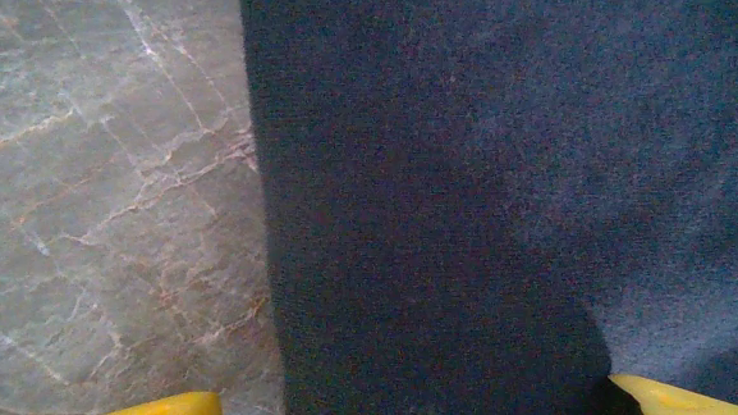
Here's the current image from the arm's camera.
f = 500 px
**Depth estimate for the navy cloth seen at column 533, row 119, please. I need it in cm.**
about 10.8 cm

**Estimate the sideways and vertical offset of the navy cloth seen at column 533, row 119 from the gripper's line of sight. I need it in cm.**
2.7 cm right and 4.4 cm up

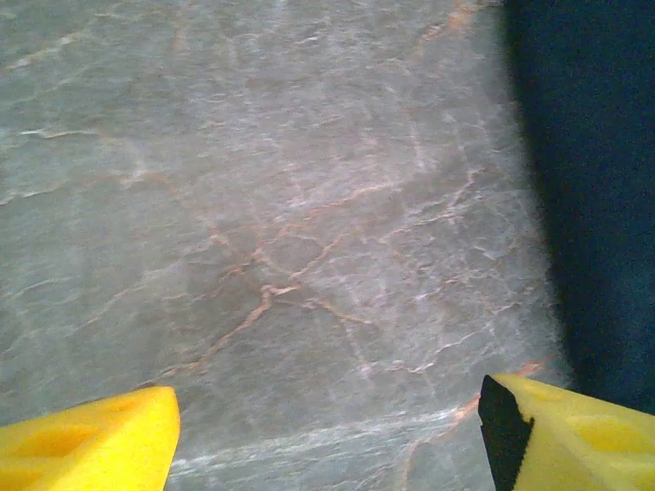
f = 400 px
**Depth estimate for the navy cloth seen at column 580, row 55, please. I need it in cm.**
about 19.3 cm

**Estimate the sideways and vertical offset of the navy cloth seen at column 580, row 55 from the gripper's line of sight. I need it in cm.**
12.1 cm right and 7.1 cm up

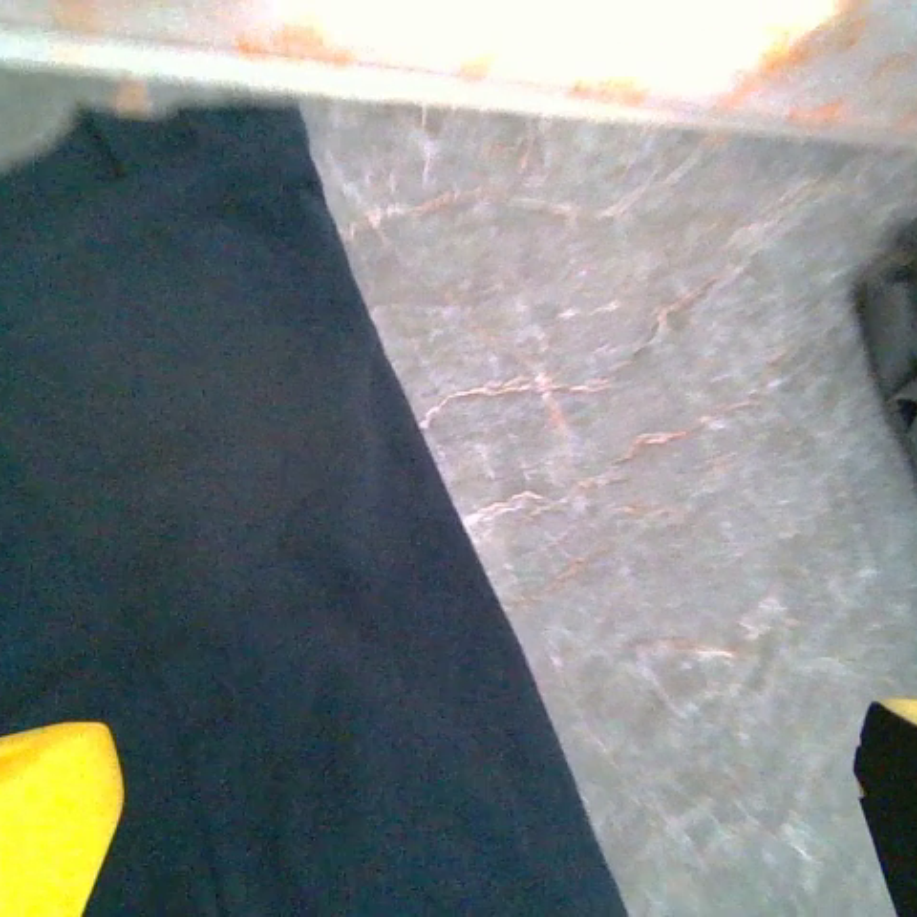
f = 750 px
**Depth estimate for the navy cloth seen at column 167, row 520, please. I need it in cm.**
about 20.4 cm

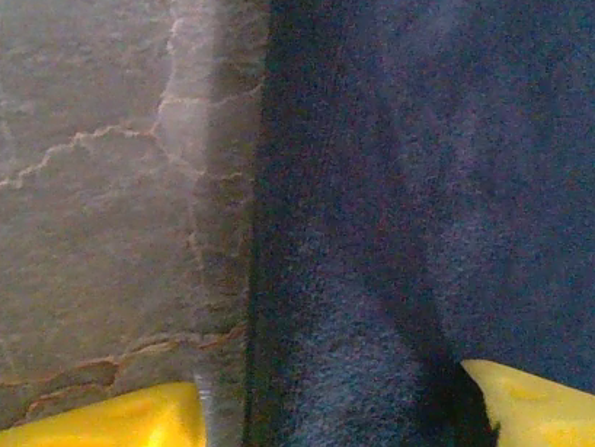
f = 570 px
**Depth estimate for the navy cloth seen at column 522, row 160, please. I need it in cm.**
about 10.3 cm

